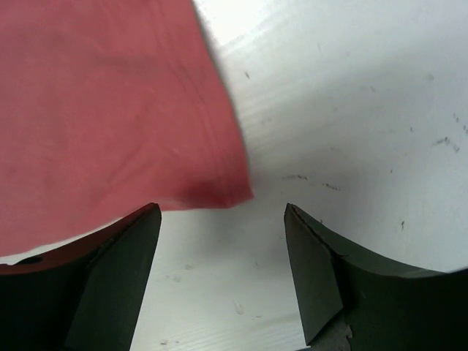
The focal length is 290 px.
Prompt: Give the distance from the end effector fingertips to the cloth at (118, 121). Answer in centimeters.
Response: The cloth at (118, 121) is located 8.5 centimeters from the end effector's fingertips.

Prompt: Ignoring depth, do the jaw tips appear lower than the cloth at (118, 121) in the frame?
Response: Yes.

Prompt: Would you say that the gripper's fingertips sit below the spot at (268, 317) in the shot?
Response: No.

